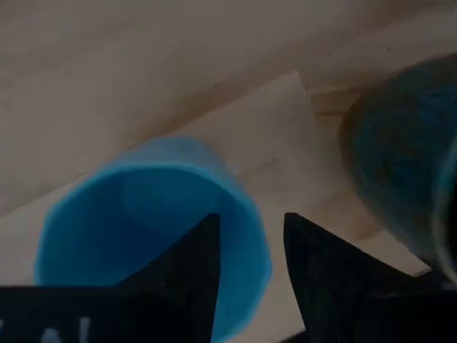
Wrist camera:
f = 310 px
Moving straight along its axis, the tool tip reaches the level of the brown mug located at x=436, y=163 after 0.9 centimeters.
In the gripper's camera frame, the direction toward the brown mug located at x=436, y=163 is up.
I need to move sideways to line up with the brown mug located at x=436, y=163, and the move is 6.5 centimeters to the right.
